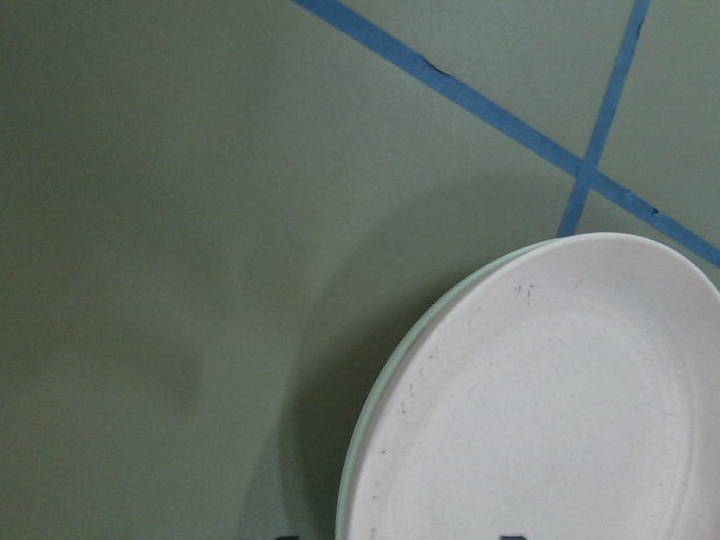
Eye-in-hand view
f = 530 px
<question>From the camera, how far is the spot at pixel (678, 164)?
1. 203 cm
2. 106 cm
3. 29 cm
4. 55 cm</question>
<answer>3. 29 cm</answer>
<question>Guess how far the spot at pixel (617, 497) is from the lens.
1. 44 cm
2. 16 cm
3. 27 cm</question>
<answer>3. 27 cm</answer>
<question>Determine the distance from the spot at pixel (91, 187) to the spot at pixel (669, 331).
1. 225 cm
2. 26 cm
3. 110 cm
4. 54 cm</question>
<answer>2. 26 cm</answer>
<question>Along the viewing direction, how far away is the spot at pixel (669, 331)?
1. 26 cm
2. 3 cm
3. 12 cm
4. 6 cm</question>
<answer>1. 26 cm</answer>
